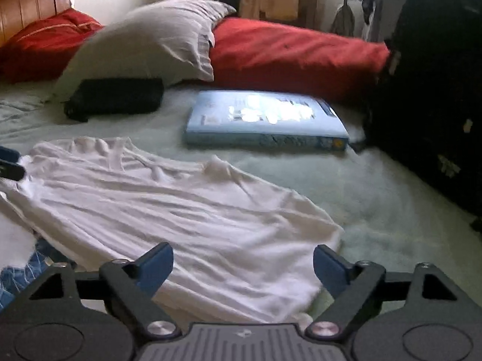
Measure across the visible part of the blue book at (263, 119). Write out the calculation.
Actual size ≈ 25.7 cm
Endpoints: (190, 117), (341, 122)
Size in the image = √((341 - 190)² + (122 - 117)²) = 151 px
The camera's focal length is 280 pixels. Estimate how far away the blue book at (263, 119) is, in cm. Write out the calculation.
Distance = focal length · actual size / size in the image = 280 · 25.7 / 151 = 47.7 cm
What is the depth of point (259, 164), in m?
0.373
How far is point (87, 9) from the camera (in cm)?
145.4
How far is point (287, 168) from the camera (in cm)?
37.1
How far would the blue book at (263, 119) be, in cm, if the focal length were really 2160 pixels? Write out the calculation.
Distance = focal length · actual size / size in the image = 2160 · 25.7 / 151 = 367.6 cm
